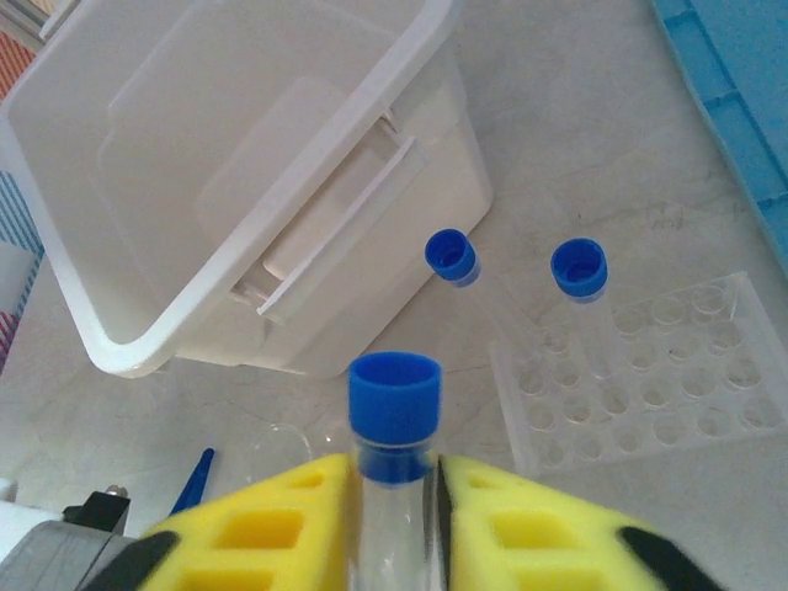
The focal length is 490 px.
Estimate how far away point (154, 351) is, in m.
0.20
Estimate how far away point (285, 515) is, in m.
0.07
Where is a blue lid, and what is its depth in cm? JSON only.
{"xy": [392, 384], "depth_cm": 8.1}
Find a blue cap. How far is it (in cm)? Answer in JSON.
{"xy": [579, 264], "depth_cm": 14.3}
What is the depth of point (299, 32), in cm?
39.7
